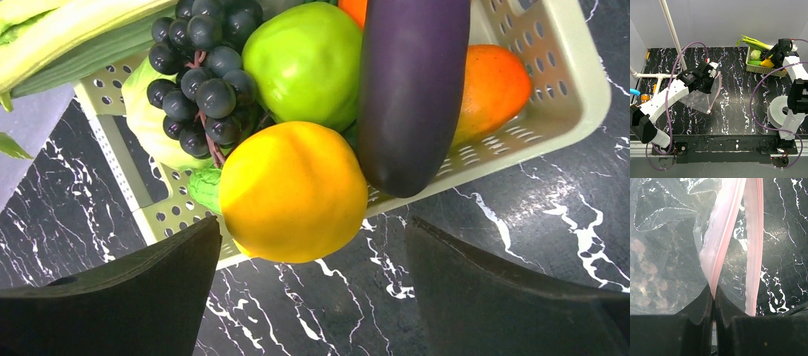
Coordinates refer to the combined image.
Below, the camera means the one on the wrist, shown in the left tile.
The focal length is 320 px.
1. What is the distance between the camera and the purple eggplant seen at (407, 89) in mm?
Measured from the camera, the purple eggplant seen at (407, 89) is 139mm away.
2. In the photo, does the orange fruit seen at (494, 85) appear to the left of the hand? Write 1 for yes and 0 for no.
0
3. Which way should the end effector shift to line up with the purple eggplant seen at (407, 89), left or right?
The purple eggplant seen at (407, 89) is positioned to the gripper's right.
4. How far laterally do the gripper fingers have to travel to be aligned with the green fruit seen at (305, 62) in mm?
The lateral shift required before the jaws line up with the green fruit seen at (305, 62) is 2mm to the left.
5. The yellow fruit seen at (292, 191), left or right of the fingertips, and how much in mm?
Compared with the fingertips, the yellow fruit seen at (292, 191) sits off to the side by 8mm to the left.
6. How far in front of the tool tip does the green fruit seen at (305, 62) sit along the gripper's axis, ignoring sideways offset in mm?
Along the gripper's pointing direction, the green fruit seen at (305, 62) lies ahead of the fingertips by 68mm.
